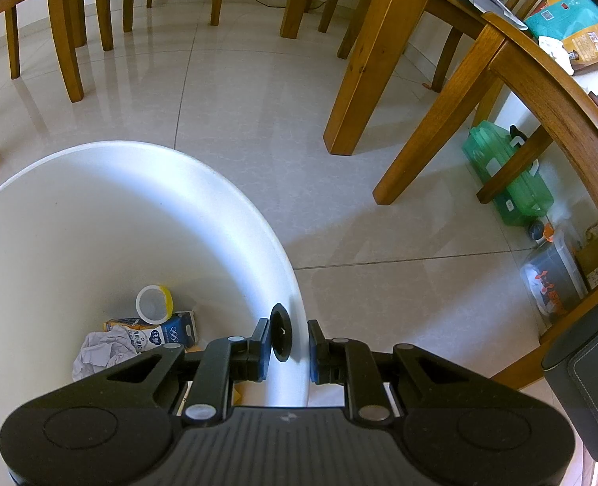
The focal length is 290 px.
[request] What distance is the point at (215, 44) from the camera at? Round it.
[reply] 0.79 metres from the camera.
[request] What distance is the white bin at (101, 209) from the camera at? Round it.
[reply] 0.16 metres from the camera.
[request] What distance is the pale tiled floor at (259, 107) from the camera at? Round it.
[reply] 0.63 metres from the camera.
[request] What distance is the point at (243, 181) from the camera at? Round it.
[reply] 0.50 metres from the camera.
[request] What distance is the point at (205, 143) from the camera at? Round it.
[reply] 0.53 metres from the camera.
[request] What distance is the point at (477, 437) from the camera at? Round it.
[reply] 0.04 metres from the camera.
